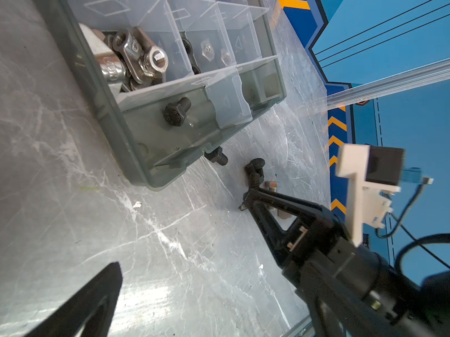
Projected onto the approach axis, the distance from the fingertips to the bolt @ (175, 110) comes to 13.6 centimetres.
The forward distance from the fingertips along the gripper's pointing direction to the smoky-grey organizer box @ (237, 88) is 17.9 centimetres.
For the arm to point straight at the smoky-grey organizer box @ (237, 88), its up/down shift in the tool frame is 6.3 centimetres up.
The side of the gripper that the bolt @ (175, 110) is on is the left.
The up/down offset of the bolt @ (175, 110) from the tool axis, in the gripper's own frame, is 4.7 centimetres up.
